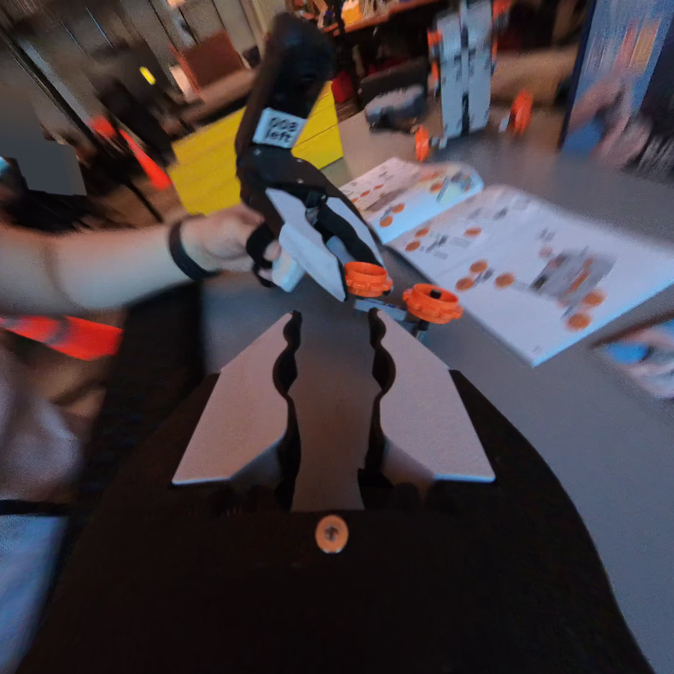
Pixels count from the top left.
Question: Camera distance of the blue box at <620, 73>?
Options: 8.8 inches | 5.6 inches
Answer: 8.8 inches

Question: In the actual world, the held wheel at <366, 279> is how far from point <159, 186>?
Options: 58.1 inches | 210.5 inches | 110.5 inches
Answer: 210.5 inches

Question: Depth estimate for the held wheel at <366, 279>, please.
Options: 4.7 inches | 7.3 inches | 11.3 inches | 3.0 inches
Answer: 7.3 inches

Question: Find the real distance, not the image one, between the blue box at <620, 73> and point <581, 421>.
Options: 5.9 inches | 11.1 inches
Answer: 11.1 inches

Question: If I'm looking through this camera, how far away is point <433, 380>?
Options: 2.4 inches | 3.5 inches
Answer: 3.5 inches

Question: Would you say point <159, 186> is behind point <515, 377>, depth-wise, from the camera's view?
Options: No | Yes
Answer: Yes

